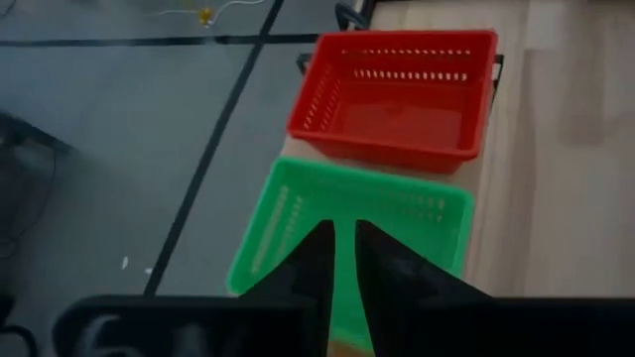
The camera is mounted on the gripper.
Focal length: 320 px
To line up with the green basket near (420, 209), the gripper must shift right.
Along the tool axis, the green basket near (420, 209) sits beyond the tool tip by 14.1cm.
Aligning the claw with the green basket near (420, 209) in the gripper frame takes 7.1cm right and 5.5cm down.
